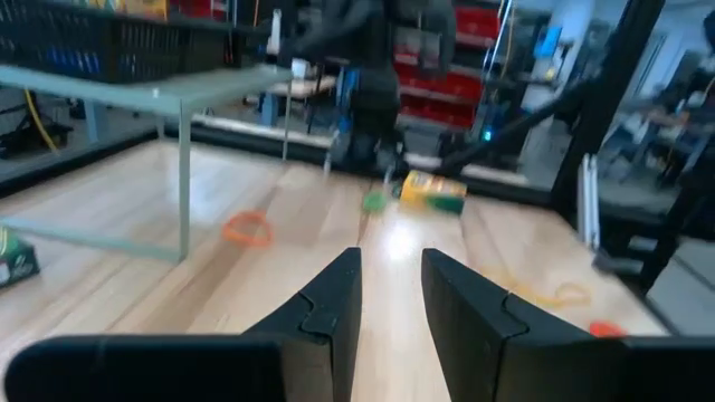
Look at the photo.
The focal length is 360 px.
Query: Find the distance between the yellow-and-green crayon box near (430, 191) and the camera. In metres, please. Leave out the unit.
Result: 0.556
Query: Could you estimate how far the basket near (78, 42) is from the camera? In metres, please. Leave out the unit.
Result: 0.271
